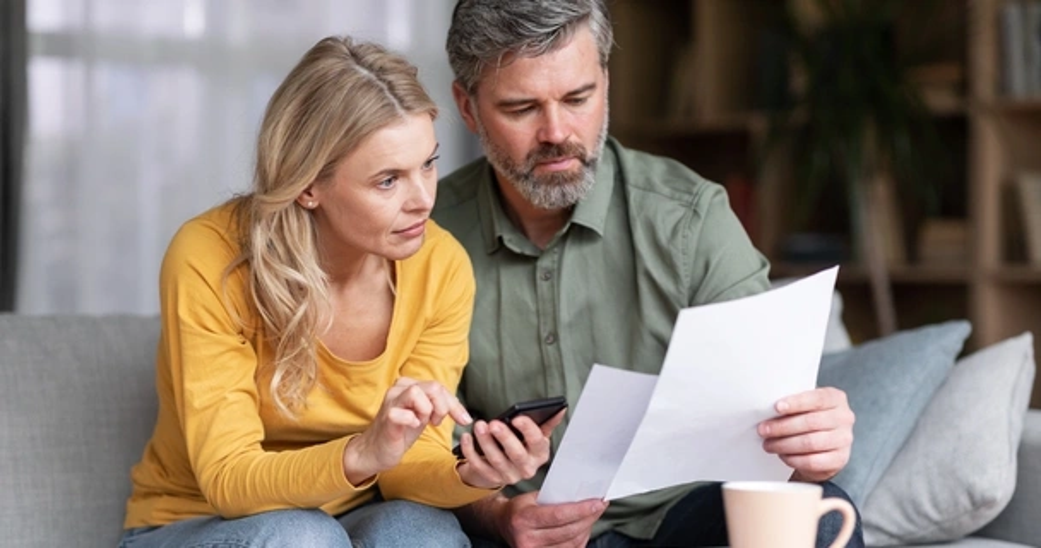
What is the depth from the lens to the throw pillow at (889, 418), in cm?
281.7
